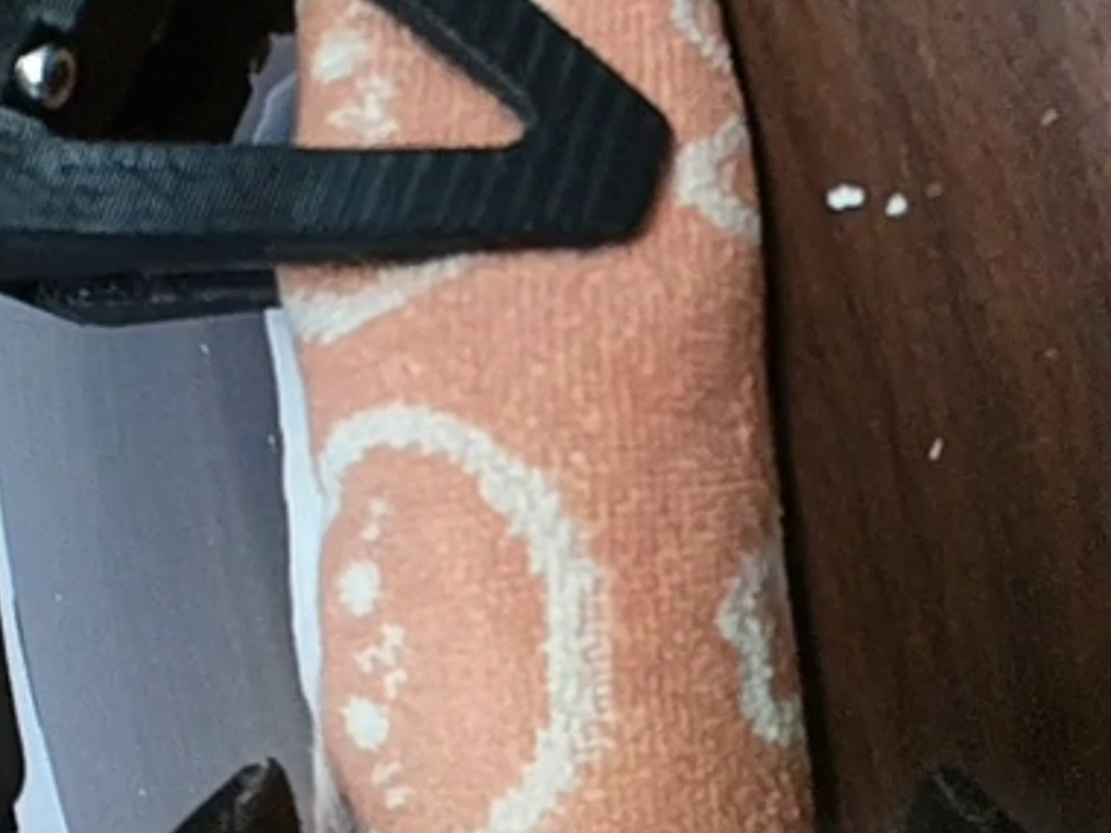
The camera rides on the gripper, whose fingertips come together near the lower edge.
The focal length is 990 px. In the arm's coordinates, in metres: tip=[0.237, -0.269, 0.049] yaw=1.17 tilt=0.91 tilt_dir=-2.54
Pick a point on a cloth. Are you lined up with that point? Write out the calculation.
Cloth: at (545, 638)
Going straight down, the gripper lands at: (596, 829)
Gap right in the picture ≈ -0.001 m
Gap up in the picture ≈ 0.023 m
Picture right, in the arm's axes = (cos(yaw), sin(yaw)) = (cos(1.17), sin(1.17)) = (0.390, 0.921)
Picture up, in the arm's axes = (-sin(yaw), cos(yaw)) = (-0.921, 0.390)
Move = gap right × picture right + gap up × picture up = -0.001 × (0.390, 0.921) + 0.023 × (-0.921, 0.390) = (-0.022, 0.008) m
Goal = tip + move = (0.237, -0.269) + (-0.022, 0.008) = (0.215, -0.261) m
Length of the move = √((-0.022)² + 0.008²) = 0.023 m
Lined up (within 0.02 m)? 0.023 ≥ 0.02, so no
